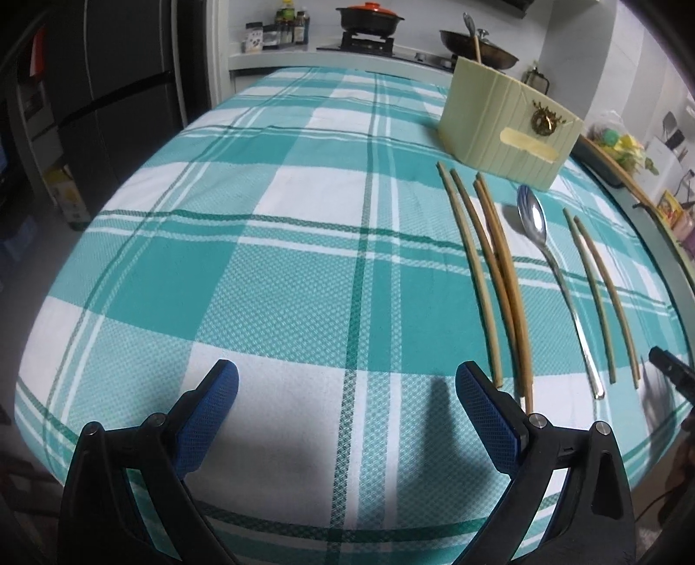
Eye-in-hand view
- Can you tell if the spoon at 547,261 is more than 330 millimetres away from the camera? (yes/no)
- no
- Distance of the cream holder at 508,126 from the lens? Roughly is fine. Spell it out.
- two hundred thirteen millimetres
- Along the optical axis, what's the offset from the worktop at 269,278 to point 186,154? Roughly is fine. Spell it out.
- eighty-three millimetres
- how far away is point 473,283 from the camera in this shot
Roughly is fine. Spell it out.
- one hundred sixty-four millimetres
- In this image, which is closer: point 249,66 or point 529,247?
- point 529,247
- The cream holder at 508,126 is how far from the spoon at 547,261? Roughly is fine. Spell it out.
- one hundred fifty-five millimetres
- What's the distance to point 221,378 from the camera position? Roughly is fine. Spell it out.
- ninety-four millimetres
